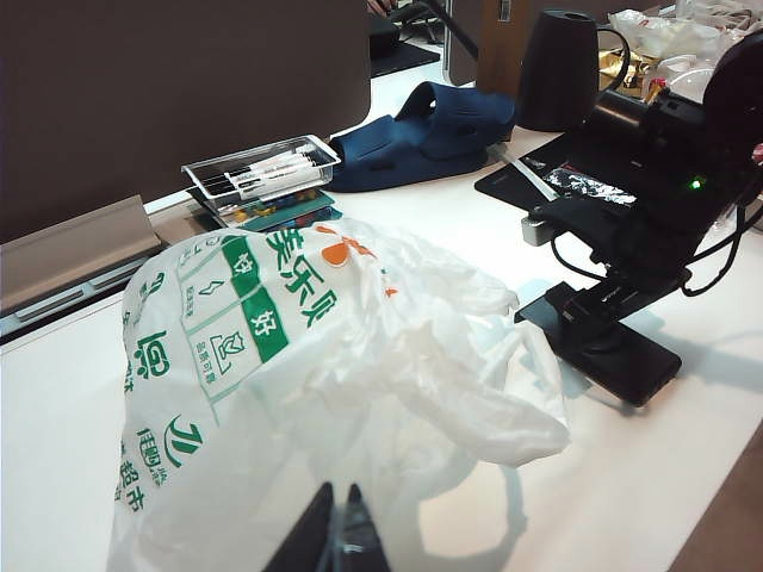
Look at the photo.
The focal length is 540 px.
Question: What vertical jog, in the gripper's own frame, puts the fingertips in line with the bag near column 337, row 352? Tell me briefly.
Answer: It's 79 mm down.

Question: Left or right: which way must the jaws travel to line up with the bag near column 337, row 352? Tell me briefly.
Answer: The bag? left.

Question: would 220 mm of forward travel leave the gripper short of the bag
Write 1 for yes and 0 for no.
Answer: 0

